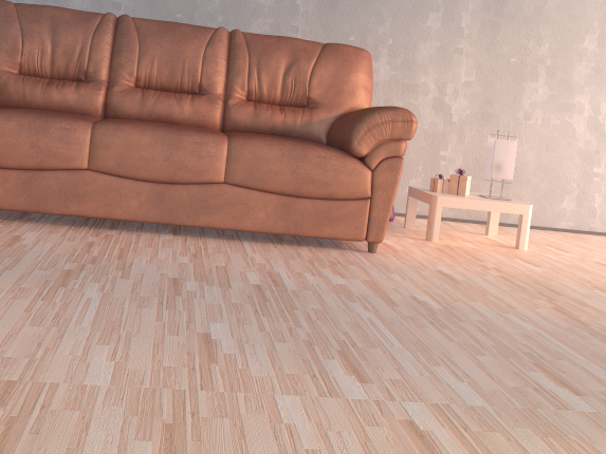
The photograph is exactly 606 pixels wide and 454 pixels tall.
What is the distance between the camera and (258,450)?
1633mm

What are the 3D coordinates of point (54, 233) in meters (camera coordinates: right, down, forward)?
(-0.97, 0.02, 3.74)

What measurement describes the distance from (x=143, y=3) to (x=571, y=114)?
278 centimetres

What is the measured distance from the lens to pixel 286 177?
4.00 meters

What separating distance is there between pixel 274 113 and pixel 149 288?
188 cm

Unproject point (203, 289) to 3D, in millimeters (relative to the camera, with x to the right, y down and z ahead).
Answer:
(-307, 194, 2951)

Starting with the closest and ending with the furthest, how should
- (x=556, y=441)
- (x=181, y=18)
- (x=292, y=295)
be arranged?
1. (x=556, y=441)
2. (x=292, y=295)
3. (x=181, y=18)

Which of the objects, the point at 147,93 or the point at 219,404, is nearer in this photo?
the point at 219,404

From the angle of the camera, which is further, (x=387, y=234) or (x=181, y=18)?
(x=181, y=18)

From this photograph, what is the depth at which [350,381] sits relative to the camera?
210 centimetres

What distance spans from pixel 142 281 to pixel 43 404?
4.05 ft

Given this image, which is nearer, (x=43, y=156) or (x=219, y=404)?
(x=219, y=404)

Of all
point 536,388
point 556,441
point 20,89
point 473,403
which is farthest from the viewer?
point 20,89

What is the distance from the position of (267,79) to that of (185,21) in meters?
1.16

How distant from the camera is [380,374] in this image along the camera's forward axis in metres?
2.19

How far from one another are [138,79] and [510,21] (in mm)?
2530

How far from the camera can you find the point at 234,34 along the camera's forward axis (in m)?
4.73

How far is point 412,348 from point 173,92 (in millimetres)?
2557

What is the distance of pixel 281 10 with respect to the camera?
18.5ft

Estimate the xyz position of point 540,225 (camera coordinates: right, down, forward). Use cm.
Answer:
(155, -1, 604)

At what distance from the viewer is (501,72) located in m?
5.87

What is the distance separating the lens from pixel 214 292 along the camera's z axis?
115 inches

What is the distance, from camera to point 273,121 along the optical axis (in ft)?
14.9
